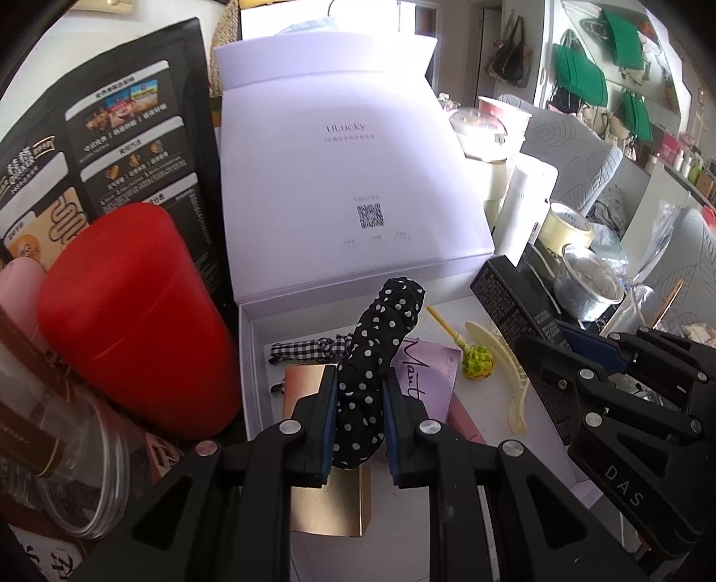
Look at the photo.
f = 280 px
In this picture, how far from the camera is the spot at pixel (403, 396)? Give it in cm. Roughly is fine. 10
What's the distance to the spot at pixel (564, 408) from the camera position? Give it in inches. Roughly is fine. 4
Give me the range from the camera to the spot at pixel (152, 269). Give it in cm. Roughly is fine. 10
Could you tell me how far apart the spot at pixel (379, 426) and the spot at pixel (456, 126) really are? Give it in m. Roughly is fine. 0.28
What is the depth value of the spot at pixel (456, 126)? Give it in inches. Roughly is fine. 9
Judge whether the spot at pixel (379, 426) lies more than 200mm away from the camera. no
